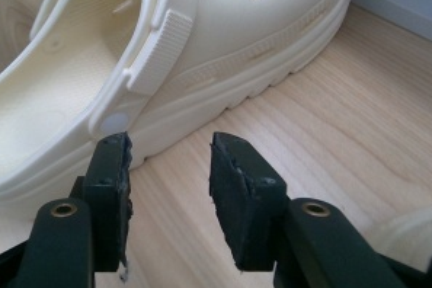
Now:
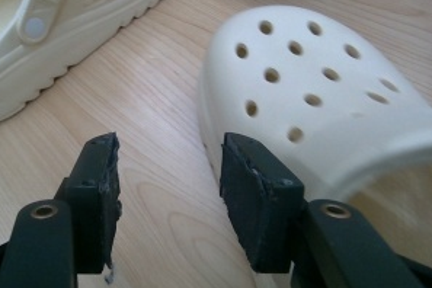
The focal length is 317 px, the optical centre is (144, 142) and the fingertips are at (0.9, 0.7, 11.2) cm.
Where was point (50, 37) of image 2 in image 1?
[130, 129]
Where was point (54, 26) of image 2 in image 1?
[139, 116]
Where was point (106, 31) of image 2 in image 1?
[206, 115]
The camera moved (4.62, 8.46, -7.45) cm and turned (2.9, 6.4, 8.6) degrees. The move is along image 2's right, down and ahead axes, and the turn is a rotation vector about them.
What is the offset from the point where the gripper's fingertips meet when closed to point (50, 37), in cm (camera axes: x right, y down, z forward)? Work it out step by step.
In image 1: (130, 129)
Lens distortion: small
Corrected for the turn = (130, 129) rotated by (-2.9, -6.4, -8.6) degrees = (94, 150)
Parallax in y = 150 − 37 = 113 px
Pixels from centre = 150 − 142 = 8 px
Depth = (focal length × move down − pixels from centre × move ahead) / parallax = (317 × 8.46 − 8 × (-7.45)) / 113 = (2681.82 − (-59.6)) / 113 = 2741.42 / 113 = 24.3 cm
Right of the camera ≈ -7.3 cm
Down from the camera ≈ -8.1 cm
From the fingertips = (right, down, depth) − fingertips = (-7.3, -8.1, 24.3) − (0.9, 0.7, 11.2) = (-8.2, -8.8, 13.1) cm
If I closed now, would that point be between the fingertips? no
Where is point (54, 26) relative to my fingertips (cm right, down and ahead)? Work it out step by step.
In image 1: (139, 116)
Lens distortion: small
Corrected for the turn = (139, 116) rotated by (-2.9, -6.4, -8.6) degrees = (101, 136)
Parallax in y = 136 − 26 = 110 px
Pixels from centre = 136 − 142 = -6 px
Depth = (focal length × move down − pixels from centre × move ahead) / parallax = (317 × 8.46 − (-6) × (-7.45)) / 110 = (2681.82 − 44.7) / 110 = 2637.12 / 110 = 24.0 cm
Right of the camera = (x − centre x) × depth / focal length = (54 − 144) × 24.0 / 317 = -6.8 cm
Down from the camera = (y − centre y) × depth / focal length = (26 − 142) × 24.0 / 317 = -8.8 cm
From the fingertips = (right, down, depth) − fingertips = (-6.8, -8.8, 24.0) − (0.9, 0.7, 11.2) = (-7.7, -9.5, 12.8) cm
If I closed now, would that point be between the fingertips? no
